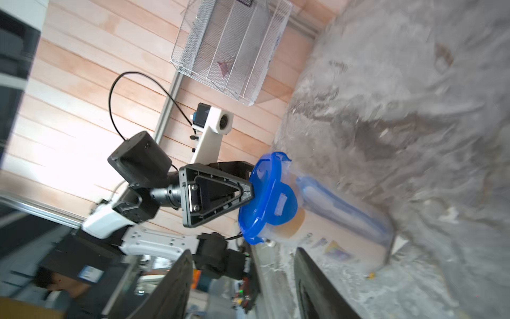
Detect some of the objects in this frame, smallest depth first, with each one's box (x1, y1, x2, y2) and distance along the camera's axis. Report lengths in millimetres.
- clear plastic container: [239, 152, 394, 271], 156 mm
- metal wire mesh basket: [172, 0, 292, 106], 635 mm

